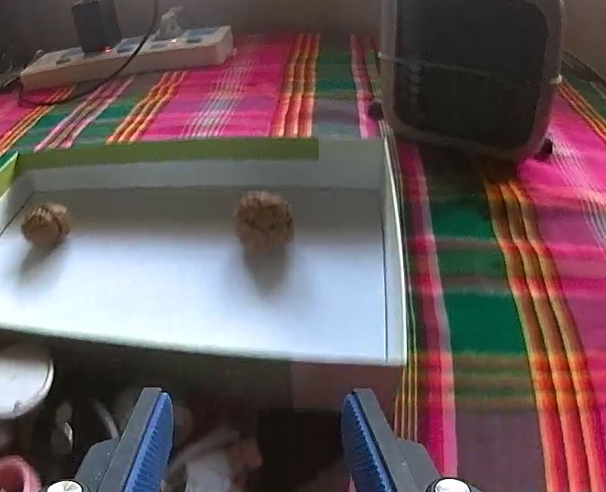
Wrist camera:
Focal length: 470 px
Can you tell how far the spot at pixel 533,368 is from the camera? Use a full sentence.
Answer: The depth of the spot at pixel 533,368 is 183 mm.
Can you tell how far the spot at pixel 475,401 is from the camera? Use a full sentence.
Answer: The depth of the spot at pixel 475,401 is 173 mm.
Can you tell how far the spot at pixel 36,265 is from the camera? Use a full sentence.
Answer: The depth of the spot at pixel 36,265 is 238 mm.
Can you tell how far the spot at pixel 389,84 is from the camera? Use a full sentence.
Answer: The depth of the spot at pixel 389,84 is 299 mm.
